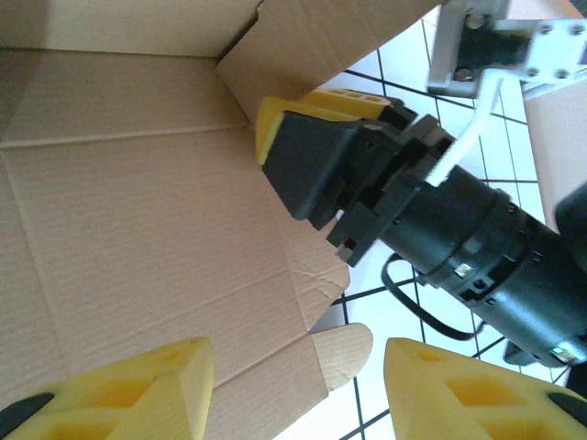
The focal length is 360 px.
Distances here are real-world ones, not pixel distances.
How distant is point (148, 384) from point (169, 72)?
0.205 metres

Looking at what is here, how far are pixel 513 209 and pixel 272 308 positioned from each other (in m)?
0.155

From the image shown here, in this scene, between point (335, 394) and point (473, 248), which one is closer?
point (473, 248)

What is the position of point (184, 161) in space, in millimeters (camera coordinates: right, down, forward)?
(-66, -37, 223)

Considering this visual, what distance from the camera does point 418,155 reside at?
17.1cm

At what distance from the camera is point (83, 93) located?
0.192 m

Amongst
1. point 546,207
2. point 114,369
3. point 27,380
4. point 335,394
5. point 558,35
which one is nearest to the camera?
point 114,369

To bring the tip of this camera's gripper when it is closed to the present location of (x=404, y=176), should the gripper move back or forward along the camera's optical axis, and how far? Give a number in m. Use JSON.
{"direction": "forward", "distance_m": 0.055}

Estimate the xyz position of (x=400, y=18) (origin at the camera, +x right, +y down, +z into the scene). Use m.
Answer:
(0.046, -0.087, 0.154)

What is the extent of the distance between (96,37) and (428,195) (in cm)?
18.6

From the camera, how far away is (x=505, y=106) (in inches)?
22.15

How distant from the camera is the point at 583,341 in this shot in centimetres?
15.7

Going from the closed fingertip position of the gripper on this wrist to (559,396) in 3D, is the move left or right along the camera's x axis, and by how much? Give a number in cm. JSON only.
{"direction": "right", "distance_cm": 4.5}

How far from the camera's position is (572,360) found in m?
0.162

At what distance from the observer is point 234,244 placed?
236 millimetres

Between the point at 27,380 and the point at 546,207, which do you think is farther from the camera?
the point at 546,207

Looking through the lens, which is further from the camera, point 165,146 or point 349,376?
point 349,376

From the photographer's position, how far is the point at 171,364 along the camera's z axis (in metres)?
0.075

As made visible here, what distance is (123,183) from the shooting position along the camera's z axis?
19.9cm

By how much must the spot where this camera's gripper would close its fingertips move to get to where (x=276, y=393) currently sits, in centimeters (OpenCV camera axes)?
(-1.2, 8.0, 14.6)

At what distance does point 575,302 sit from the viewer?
6.13 inches

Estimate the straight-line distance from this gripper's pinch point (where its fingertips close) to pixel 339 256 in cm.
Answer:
9.6

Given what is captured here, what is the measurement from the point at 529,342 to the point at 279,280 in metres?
0.148

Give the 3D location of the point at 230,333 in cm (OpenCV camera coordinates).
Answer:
(-3.8, 6.9, 22.6)

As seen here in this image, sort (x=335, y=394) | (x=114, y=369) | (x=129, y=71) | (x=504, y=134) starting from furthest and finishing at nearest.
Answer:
(x=504, y=134), (x=335, y=394), (x=129, y=71), (x=114, y=369)

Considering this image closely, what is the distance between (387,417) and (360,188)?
0.227 m
